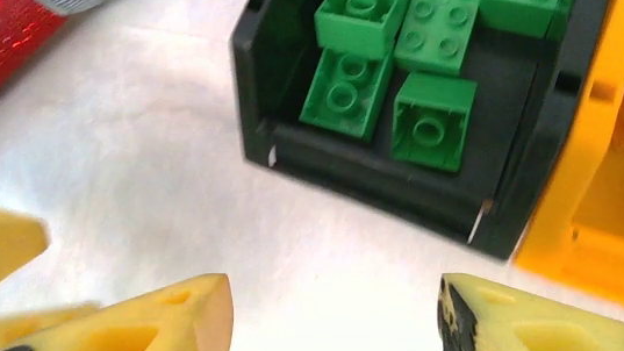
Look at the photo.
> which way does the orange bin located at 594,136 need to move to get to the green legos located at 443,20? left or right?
left
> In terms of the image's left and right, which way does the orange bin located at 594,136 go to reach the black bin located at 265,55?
left
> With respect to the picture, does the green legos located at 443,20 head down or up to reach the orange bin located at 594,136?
down
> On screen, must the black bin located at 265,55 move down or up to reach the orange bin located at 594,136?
down
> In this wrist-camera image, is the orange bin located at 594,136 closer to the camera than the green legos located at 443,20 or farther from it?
closer
